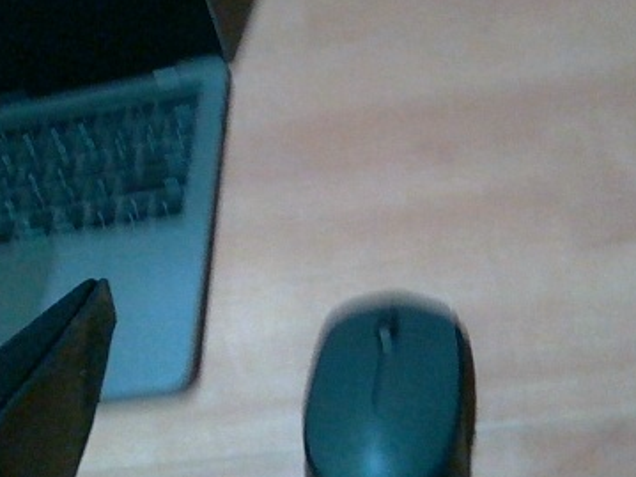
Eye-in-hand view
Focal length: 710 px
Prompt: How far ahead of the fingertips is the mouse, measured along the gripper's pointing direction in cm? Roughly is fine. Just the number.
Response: 9

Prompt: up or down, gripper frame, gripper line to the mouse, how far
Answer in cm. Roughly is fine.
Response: down 13

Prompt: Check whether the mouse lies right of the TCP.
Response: Yep.

